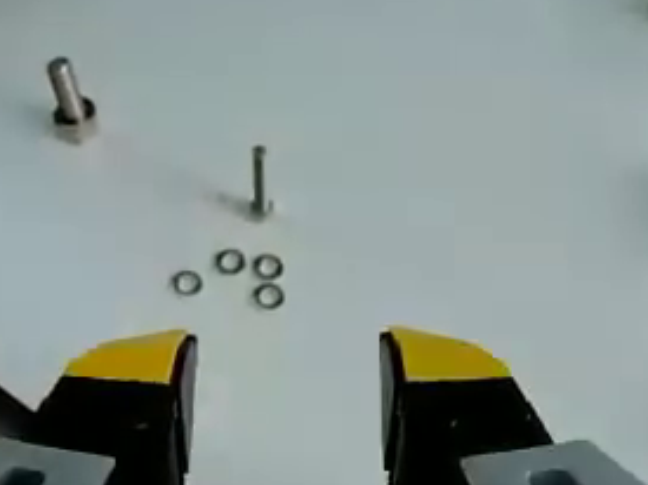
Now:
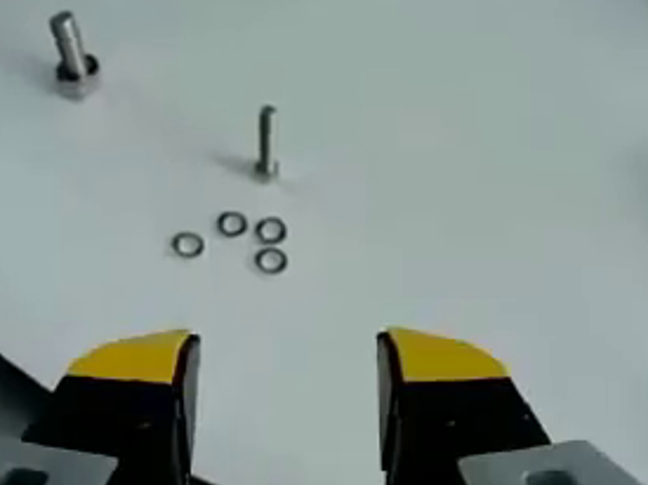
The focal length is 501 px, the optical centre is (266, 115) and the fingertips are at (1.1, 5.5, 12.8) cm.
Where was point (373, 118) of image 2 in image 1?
[365, 152]
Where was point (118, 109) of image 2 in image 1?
[115, 151]
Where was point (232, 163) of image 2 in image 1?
[227, 202]
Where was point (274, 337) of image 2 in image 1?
[273, 368]
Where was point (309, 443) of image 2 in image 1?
[311, 467]
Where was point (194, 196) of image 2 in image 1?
[191, 235]
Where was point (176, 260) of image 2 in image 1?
[176, 297]
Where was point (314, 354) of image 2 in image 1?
[313, 382]
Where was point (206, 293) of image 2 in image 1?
[205, 328]
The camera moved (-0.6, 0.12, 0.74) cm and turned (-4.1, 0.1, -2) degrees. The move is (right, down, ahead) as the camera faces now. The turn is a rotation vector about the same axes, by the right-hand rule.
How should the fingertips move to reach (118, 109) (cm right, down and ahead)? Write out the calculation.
Same point in image 1: (115, 151)
Lens distortion: small
With the camera's turn undone = (115, 151) rotated by (4.1, -0.1, 2) degrees = (114, 110)
Shift in x = 114 - 118 = -4 px, too small to triangulate
Estimated depth ≈ 35.1 cm
Right of the camera ≈ -10.7 cm
Down from the camera ≈ -0.4 cm
From the fingertips = (right, down, depth) - fingertips = (-10.7, -0.4, 35.1) - (1.1, 5.5, 12.8) = (-11.8, -5.9, 22.3) cm
If I closed now, would that point be between the fingertips? no
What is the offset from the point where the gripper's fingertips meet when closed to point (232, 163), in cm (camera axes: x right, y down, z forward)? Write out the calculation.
Same point in image 1: (227, 202)
Lens distortion: small
With the camera's turn undone = (227, 202) rotated by (4.1, -0.1, 2) degrees = (224, 164)
Shift in x = 224 - 232 = -8 px, too small to triangulate
Estimated depth ≈ 32.3 cm
Right of the camera ≈ -2.3 cm
Down from the camera ≈ 3.2 cm
From the fingertips = (right, down, depth) - fingertips = (-2.3, 3.2, 32.3) - (1.1, 5.5, 12.8) = (-3.4, -2.3, 19.5) cm
If I closed now, would that point be between the fingertips? no
